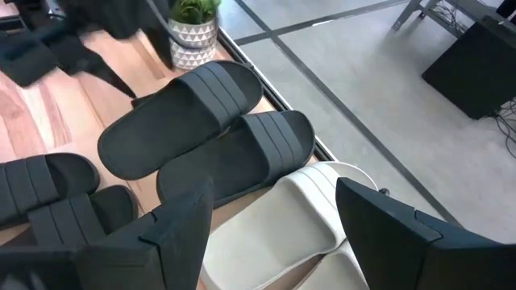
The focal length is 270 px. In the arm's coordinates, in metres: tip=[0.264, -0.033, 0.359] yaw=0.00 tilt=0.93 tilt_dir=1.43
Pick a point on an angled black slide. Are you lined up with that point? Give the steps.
Angled black slide: pixel (42, 178)
Going straight down, the gripper lands at: (226, 264)
Error right in the picture ≈ -0.273 m
Error up in the picture ≈ 0.122 m
Picture right, in the arm's axes = (cos(yaw), sin(yaw)) = (cos(0.00), sin(0.00)) = (1.000, 0.000)
Picture up, in the arm's axes = (-sin(yaw), cos(yaw)) = (0.000, 1.000)
Move = error right × picture right + error up × picture up = -0.273 × (1.000, 0.000) + 0.122 × (0.000, 1.000) = (-0.273, 0.122) m
New position = tip + move = (0.264, -0.033) + (-0.273, 0.122) = (-0.009, 0.089) m
Distance to move = √((-0.273)² + 0.122²) = 0.299 m
Lined up (within 0.02 m)? 0.299 ≥ 0.02, so no
